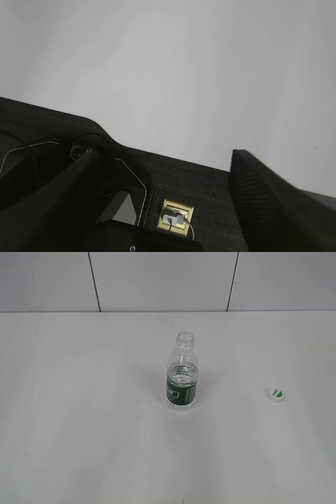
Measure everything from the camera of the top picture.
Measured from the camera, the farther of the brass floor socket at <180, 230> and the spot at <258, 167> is the brass floor socket at <180, 230>.
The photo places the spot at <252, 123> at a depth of three hundred forty millimetres.
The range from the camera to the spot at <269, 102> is three hundred forty-three millimetres.
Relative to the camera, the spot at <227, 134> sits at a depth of three hundred thirty-eight millimetres.
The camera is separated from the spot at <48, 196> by eighty-two millimetres.
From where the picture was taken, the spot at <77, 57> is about three hundred forty-nine millimetres away.
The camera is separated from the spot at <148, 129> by three hundred thirty-nine millimetres.
